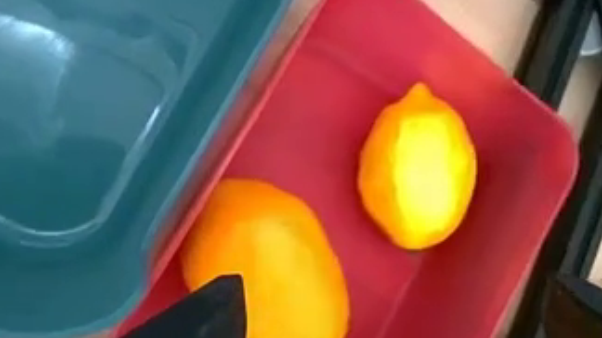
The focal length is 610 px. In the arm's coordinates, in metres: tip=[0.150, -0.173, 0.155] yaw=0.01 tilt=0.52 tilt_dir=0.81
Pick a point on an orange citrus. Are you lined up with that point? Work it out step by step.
Orange citrus: pixel (268, 275)
Where the gripper would land: (252, 252)
Offset right in the picture ~ 0.005 m
Offset up in the picture ~ -0.008 m
Picture right, in the arm's axes = (cos(yaw), sin(yaw)) = (cos(0.01), sin(0.01)) = (1.000, 0.010)
Picture up, in the arm's axes = (-sin(yaw), cos(yaw)) = (-0.010, 1.000)
Move = offset right * picture right + offset up * picture up = 0.005 * (1.000, 0.010) + (-0.008) * (-0.010, 1.000) = (0.005, -0.008) m
Target = tip + move = (0.150, -0.173) + (0.005, -0.008) = (0.155, -0.181) m
Length of the move = sqrt(0.005**2 + (-0.008)**2) = 0.009 m
Lined up (within 0.02 m)? 0.009 < 0.02, so yes
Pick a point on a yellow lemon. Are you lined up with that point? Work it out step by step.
Yellow lemon: pixel (417, 169)
Where the gripper would land: (252, 252)
Offset right in the picture ~ 0.070 m
Offset up in the picture ~ 0.031 m
Picture right, in the arm's axes = (cos(yaw), sin(yaw)) = (cos(0.01), sin(0.01)) = (1.000, 0.010)
Picture up, in the arm's axes = (-sin(yaw), cos(yaw)) = (-0.010, 1.000)
Move = offset right * picture right + offset up * picture up = 0.070 * (1.000, 0.010) + 0.031 * (-0.010, 1.000) = (0.070, 0.032) m
Target = tip + move = (0.150, -0.173) + (0.070, 0.032) = (0.220, -0.141) m
Length of the move = sqrt(0.070**2 + 0.032**2) = 0.077 m
Lined up (within 0.02 m)? 0.077 >= 0.02, so no
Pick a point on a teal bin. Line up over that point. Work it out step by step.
Teal bin: pixel (19, 49)
Where the gripper would land: (252, 252)
Offset right in the picture ~ -0.080 m
Offset up in the picture ~ 0.075 m
Picture right, in the arm's axes = (cos(yaw), sin(yaw)) = (cos(0.01), sin(0.01)) = (1.000, 0.010)
Picture up, in the arm's axes = (-sin(yaw), cos(yaw)) = (-0.010, 1.000)
Move = offset right * picture right + offset up * picture up = -0.080 * (1.000, 0.010) + 0.075 * (-0.010, 1.000) = (-0.081, 0.074) m
Target = tip + move = (0.150, -0.173) + (-0.081, 0.074) = (0.069, -0.099) m
Length of the move = sqrt((-0.081)**2 + 0.074**2) = 0.110 m
Lined up before moving (within 0.02 m)? 0.110 >= 0.02, so no
